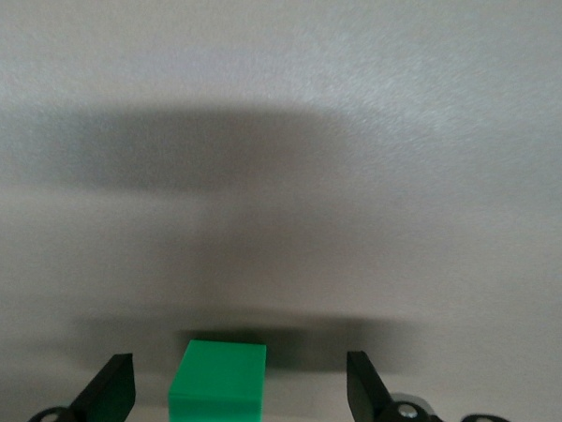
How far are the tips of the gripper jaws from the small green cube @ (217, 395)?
3.4 centimetres
